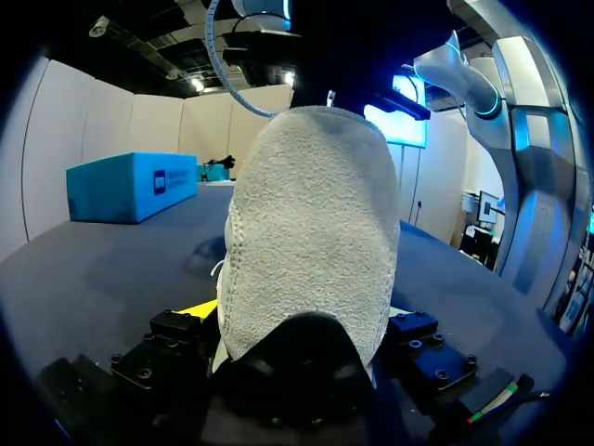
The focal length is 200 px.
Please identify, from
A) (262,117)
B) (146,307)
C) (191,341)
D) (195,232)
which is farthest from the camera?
(262,117)

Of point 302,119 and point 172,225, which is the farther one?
point 172,225

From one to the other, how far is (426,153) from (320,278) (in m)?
2.652

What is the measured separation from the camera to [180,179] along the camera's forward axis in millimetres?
491

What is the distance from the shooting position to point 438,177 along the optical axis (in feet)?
6.523

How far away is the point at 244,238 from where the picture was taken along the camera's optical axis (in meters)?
0.073

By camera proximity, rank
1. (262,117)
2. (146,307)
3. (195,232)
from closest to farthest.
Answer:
1. (146,307)
2. (195,232)
3. (262,117)

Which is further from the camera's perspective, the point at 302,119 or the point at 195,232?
the point at 195,232

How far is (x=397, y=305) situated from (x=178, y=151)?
301.3 cm

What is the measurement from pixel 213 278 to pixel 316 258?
14.7 cm

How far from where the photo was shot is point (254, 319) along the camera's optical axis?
7.0cm

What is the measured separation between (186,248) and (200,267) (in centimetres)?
5.9

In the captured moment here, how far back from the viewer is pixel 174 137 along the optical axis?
2186 mm

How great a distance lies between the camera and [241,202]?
76 millimetres

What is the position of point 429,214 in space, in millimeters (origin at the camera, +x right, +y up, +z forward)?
(1753, 178, 2132)

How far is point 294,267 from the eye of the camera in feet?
0.234

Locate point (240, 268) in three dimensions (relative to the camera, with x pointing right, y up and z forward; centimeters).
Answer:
(-2.1, -1.6, 7.3)

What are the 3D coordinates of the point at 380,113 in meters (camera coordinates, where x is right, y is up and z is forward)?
(0.733, 0.971, 1.355)

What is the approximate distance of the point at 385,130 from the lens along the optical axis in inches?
54.28

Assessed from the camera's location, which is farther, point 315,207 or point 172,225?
point 172,225

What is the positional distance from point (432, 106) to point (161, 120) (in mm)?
4167

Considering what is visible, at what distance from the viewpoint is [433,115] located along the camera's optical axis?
1.775 m
